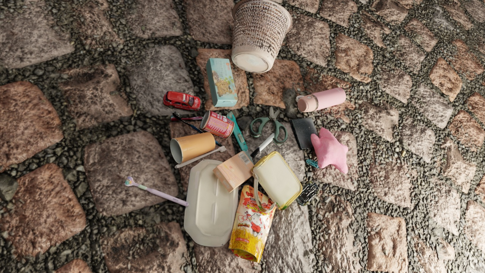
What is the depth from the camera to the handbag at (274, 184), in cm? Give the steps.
Opposite edges: (257, 162), (288, 206)
Actual size across the line of sight ~ 17.0 cm
Apparent size = sqrt((288 - 257)**2 + (206 - 162)**2) = 54 px
Focal length ~ 350 px
Distance = focal length * actual size / apparent size = 350 * 17.0 / 54 = 110.2 cm
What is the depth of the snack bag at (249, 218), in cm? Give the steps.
Opposite edges: (260, 191), (241, 258)
Actual size across the line of sight ~ 20.5 cm
Apparent size = sqrt((260 - 241)**2 + (258 - 191)**2) = 70 px
Distance = focal length * actual size / apparent size = 350 * 20.5 / 70 = 102.5 cm
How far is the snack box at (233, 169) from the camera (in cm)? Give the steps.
Opposite edges: (220, 181), (251, 157)
Actual size across the line of sight ~ 12.1 cm
Apparent size = sqrt((251 - 220)**2 + (181 - 157)**2) = 39 px
Distance = focal length * actual size / apparent size = 350 * 12.1 / 39 = 108.6 cm
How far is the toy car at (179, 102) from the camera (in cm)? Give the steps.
Opposite edges: (163, 97), (200, 104)
Actual size across the line of sight ~ 12.3 cm
Apparent size = sqrt((200 - 163)**2 + (104 - 97)**2) = 38 px
Distance = focal length * actual size / apparent size = 350 * 12.3 / 38 = 113.3 cm
